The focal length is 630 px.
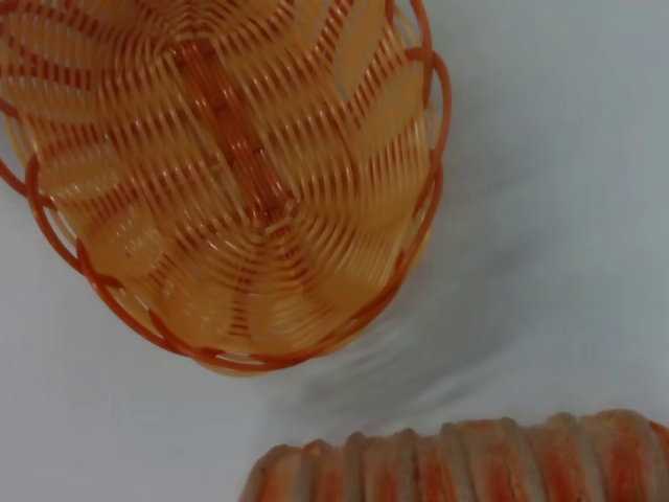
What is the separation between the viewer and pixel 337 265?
198mm

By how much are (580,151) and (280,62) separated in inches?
4.24

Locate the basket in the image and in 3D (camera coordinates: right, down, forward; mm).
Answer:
(231, 178), at (-36, -24, 205)

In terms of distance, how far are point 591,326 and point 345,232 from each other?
8.5 cm

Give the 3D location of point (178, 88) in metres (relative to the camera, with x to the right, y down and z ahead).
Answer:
(-0.054, -0.054, 0.211)

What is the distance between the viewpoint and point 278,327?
18.1cm

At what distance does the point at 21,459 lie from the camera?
0.665 ft

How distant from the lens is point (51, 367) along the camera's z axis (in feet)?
0.688

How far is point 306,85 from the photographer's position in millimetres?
211

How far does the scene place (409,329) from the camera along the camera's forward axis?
0.208 meters

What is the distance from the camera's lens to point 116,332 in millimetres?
212

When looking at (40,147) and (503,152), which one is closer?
(40,147)

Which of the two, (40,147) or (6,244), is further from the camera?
(6,244)

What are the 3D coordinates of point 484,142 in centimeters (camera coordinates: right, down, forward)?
(5.0, -3.9, 22.4)

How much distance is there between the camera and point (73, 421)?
0.672 ft

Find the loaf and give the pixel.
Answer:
(469, 459)

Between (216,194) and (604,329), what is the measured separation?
5.22 inches

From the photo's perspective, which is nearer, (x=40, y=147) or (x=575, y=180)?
(x=40, y=147)

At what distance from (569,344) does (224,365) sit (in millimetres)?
111
